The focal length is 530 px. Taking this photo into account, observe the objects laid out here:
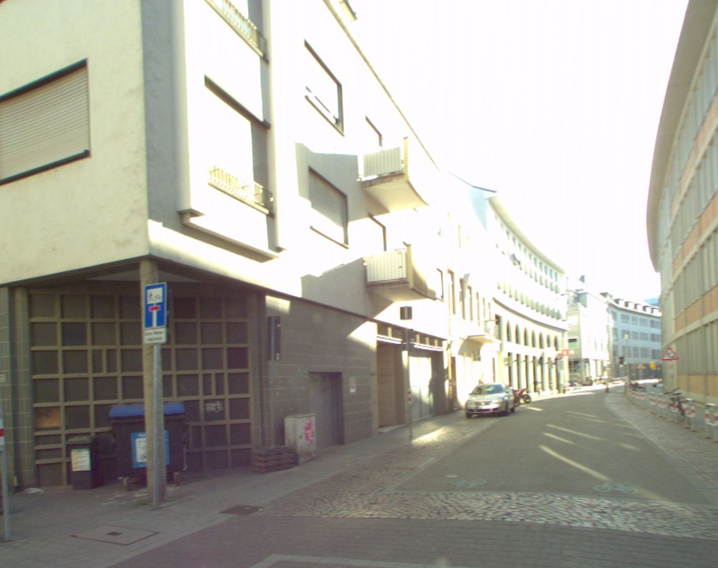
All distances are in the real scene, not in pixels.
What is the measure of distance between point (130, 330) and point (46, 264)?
1.86 metres

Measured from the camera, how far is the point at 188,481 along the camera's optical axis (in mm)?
8752

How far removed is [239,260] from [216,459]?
12.7ft

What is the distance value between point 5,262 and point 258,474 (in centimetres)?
576

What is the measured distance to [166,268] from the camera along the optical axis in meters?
8.05

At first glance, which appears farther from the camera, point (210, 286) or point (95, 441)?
point (210, 286)

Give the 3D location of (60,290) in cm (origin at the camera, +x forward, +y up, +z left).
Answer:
(940, -11, 547)

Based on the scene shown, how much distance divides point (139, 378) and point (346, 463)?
4.47 m

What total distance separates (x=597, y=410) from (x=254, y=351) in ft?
58.9

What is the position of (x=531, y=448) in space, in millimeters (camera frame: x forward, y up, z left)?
(11086, -3460, -3670)

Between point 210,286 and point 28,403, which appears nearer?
point 28,403

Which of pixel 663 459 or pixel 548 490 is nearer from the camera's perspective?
pixel 548 490

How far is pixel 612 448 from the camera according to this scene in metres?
10.8

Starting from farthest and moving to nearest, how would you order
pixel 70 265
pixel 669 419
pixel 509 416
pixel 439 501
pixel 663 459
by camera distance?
pixel 509 416 > pixel 669 419 > pixel 663 459 > pixel 70 265 > pixel 439 501

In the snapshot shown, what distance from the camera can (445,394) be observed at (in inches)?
988

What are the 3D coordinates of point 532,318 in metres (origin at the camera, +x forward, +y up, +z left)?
(57.47, -3.77, -18.21)

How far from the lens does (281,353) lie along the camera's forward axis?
34.5 ft

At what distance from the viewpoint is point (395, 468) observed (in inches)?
375

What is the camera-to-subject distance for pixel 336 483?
828 centimetres

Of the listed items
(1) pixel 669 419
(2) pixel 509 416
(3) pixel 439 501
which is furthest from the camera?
(2) pixel 509 416

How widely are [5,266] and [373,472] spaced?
7.43 m

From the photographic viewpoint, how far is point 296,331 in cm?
1195

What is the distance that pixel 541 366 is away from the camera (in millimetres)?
59929
